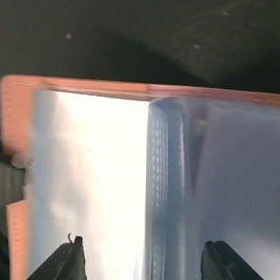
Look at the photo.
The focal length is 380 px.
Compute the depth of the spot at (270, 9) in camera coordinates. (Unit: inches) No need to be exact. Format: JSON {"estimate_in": 5}
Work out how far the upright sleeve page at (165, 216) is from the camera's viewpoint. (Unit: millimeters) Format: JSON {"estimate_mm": 121}
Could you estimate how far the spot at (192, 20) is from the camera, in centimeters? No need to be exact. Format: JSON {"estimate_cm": 15}
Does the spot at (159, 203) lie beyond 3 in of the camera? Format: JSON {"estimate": true}
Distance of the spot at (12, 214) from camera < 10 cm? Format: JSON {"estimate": false}
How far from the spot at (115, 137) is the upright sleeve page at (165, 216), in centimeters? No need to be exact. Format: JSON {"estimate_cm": 4}
